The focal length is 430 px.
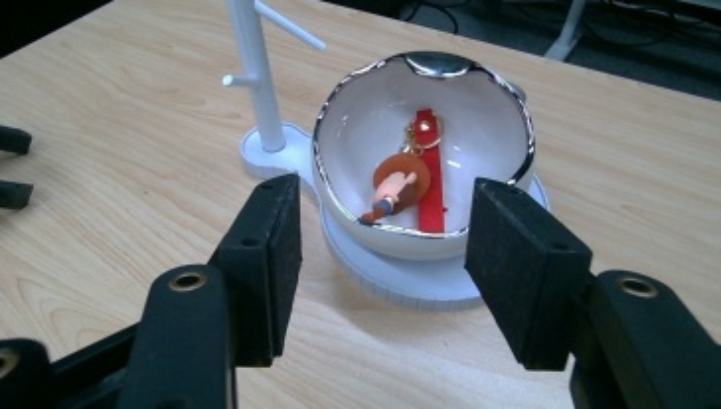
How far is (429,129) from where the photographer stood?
32.0 cm

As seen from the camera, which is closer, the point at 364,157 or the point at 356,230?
the point at 356,230

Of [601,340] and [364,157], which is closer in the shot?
[601,340]

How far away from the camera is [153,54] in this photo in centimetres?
49.5

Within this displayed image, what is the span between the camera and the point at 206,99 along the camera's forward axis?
1.424 feet

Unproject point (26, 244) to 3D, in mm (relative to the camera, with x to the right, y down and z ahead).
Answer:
(-261, 31, 329)

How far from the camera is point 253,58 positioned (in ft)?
0.970

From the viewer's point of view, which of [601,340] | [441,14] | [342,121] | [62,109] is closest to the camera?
[601,340]

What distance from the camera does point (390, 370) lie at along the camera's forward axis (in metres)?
0.260

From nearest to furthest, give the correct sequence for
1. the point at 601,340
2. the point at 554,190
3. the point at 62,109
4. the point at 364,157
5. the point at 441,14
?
the point at 601,340
the point at 364,157
the point at 554,190
the point at 62,109
the point at 441,14

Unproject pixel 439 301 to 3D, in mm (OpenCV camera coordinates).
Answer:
(50, 61, 272)

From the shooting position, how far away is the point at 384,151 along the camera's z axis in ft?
1.074

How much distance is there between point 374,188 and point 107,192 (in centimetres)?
22.9

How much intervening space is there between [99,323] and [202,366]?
28.7cm

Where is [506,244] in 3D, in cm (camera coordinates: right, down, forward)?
(2.9, 0.8, 8.7)

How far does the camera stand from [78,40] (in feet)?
1.716

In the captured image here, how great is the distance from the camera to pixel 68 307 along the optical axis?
29.3 cm

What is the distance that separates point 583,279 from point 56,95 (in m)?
0.541

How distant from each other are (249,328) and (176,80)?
0.450 meters

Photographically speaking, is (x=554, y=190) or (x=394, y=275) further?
(x=554, y=190)

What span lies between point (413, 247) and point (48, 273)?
270 millimetres

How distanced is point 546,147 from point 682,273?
137 mm

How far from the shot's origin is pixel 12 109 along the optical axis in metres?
0.439
